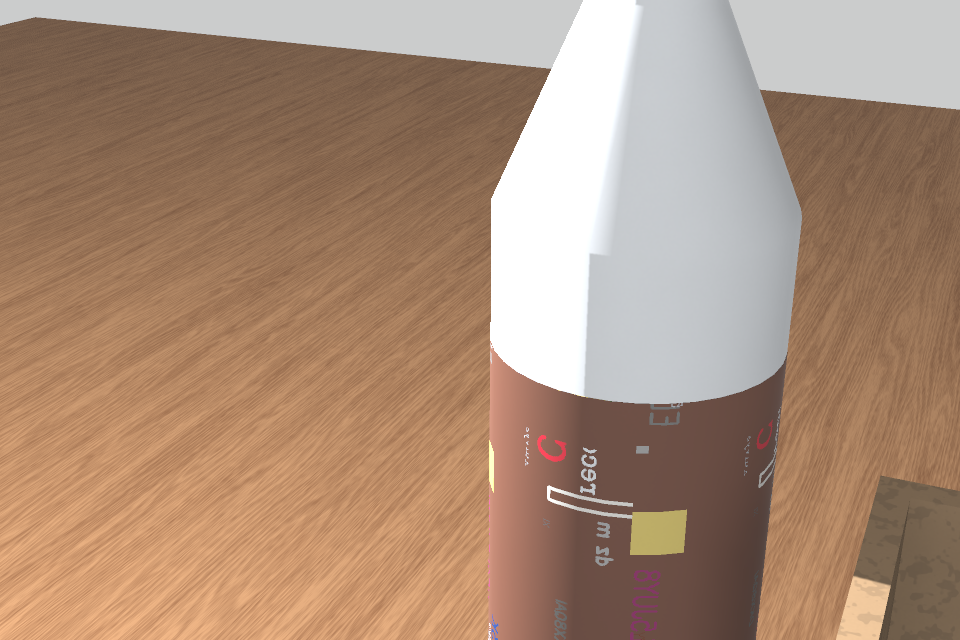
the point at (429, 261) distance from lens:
309.0 centimetres
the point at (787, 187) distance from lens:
30.0 centimetres
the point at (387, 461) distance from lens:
221.2 centimetres
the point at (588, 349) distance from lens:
29.4 centimetres
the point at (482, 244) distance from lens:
319.9 centimetres
